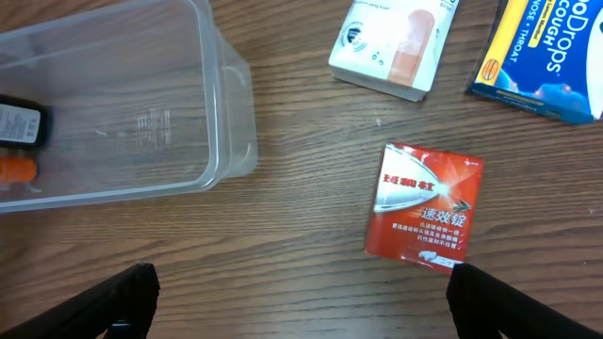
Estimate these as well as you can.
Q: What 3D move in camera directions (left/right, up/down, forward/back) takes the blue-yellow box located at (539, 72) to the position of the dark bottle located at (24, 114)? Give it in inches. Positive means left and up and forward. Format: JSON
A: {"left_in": 17.6, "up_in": -0.4, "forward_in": 4.2}
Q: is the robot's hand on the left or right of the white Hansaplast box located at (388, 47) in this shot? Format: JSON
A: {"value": "left"}
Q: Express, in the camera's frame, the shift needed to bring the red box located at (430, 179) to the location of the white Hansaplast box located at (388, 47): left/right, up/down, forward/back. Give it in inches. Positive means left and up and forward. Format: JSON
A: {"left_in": 1.2, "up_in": 3.8, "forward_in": 0.0}
